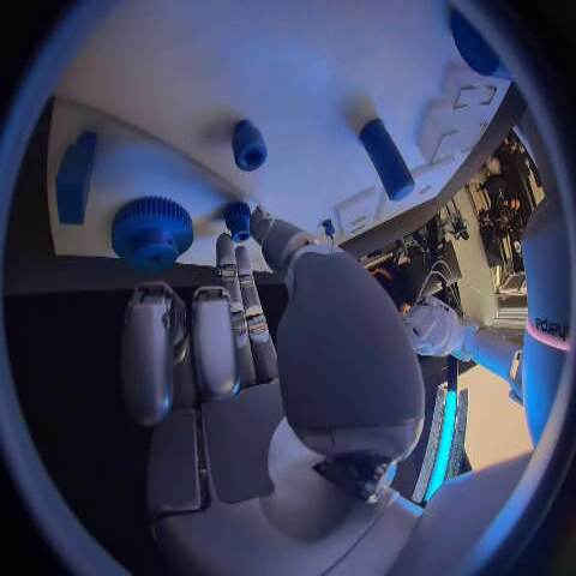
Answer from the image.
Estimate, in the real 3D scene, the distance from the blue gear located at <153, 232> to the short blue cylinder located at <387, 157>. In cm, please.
14.8

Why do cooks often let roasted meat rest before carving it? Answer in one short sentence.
Resting helps the meat keep more of its juices when it is cut.

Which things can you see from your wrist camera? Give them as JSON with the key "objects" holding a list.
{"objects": ["white board", "blue gears", "blue pegs", "blue rectangular block", "robot hand", "robot arm", "glowing cyan light strip"]}

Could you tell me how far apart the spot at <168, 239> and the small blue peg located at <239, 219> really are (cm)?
5.3

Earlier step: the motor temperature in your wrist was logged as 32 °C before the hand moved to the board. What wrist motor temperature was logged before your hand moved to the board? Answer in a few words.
32 °C

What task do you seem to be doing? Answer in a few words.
handling a blue part on a board

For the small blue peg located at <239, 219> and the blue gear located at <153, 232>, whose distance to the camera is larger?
small blue peg

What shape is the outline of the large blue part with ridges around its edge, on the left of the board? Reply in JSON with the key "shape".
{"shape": "round"}

